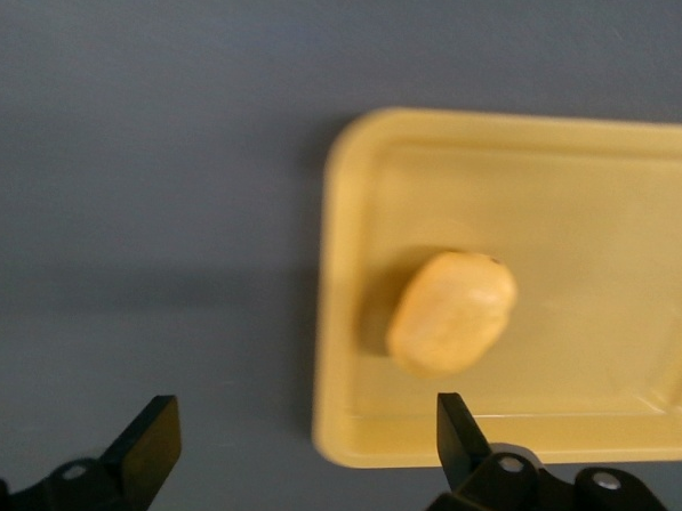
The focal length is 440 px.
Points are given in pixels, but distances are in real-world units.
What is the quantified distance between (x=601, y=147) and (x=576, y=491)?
0.21m

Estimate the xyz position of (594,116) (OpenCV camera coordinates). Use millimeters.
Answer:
(149, -82, 260)

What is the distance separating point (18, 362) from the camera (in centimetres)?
30.4

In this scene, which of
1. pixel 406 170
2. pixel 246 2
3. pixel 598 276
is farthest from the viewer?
pixel 598 276

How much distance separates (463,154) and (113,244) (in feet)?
0.72

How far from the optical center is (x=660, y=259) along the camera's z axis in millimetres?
302

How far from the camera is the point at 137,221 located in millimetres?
268

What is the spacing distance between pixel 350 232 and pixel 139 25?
153mm

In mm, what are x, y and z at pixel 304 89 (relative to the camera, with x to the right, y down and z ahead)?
(-20, -91, 243)

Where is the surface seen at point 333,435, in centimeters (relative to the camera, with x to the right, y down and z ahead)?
(-0.6, 13.0, 31.9)

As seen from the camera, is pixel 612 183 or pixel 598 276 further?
pixel 598 276

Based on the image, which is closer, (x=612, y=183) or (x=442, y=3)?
(x=442, y=3)

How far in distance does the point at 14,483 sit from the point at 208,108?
0.34 meters

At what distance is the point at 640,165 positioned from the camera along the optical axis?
0.893 feet

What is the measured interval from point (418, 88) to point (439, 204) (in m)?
0.07

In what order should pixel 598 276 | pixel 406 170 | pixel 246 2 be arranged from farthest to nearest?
1. pixel 598 276
2. pixel 406 170
3. pixel 246 2

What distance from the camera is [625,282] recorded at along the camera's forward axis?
1.012ft

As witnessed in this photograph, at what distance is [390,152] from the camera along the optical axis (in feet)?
0.83

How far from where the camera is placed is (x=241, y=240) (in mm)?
278

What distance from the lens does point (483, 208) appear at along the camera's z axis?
27.6 centimetres

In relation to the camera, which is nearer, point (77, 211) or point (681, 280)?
point (77, 211)

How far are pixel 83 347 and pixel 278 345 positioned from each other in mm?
134

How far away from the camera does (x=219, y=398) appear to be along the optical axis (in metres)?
0.33
